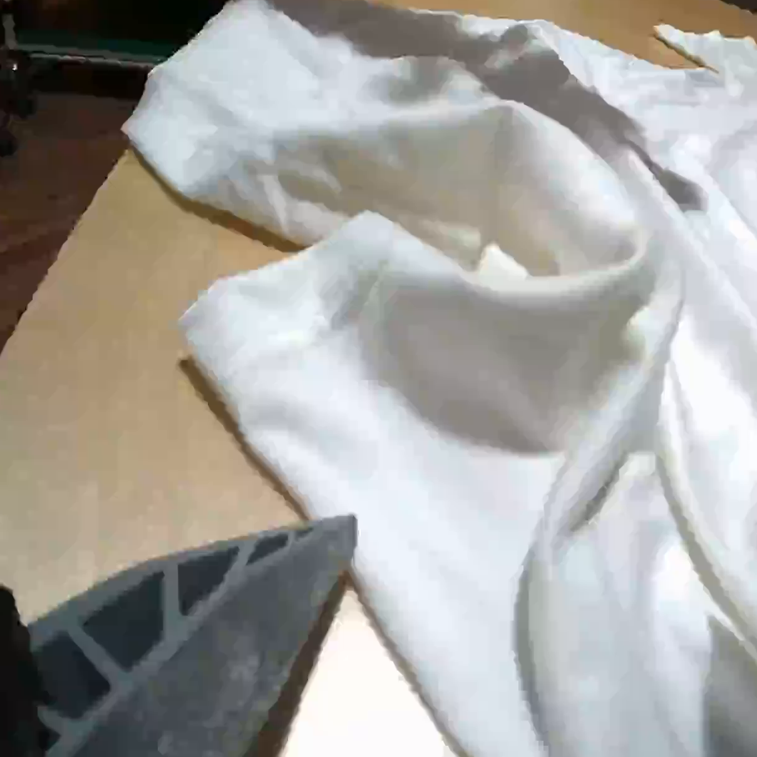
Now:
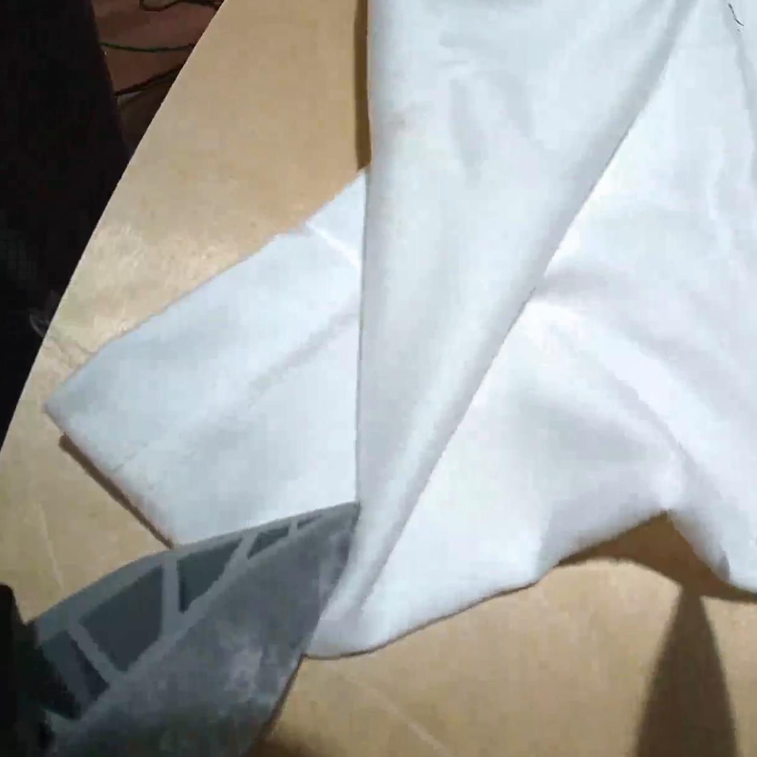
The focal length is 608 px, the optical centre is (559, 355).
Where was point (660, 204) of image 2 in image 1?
[546, 615]
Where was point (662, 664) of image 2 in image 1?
out of view
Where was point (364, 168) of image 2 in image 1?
hidden
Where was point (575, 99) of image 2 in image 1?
[401, 500]
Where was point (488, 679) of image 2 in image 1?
out of view
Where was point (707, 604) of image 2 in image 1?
out of view
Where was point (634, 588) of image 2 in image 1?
out of view
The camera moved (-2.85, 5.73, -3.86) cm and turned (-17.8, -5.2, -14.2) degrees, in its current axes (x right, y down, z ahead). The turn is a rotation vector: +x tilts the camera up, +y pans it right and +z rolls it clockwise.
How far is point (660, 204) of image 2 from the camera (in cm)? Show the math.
Same point in image 1: (546, 615)
Lens distortion: small
With the camera's turn undone = (546, 615) rotated by (17.8, 5.2, 14.2) degrees = (564, 410)
Shift in y = 410 − 204 = 206 px
Pixels from centre = 410 − 355 = 55 px
Depth = (focal length × move down − pixels from centre × move ahead) ÷ shift = (608 × 5.73 − 55 × (-3.86)) ÷ 206 = (3483.84 − (-212.3)) ÷ 206 = 3696.14 ÷ 206 = 17.9 cm
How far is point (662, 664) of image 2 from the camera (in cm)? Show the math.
Same point in image 1: out of view, so can't triangulate
Depth ≈ 13.2 cm
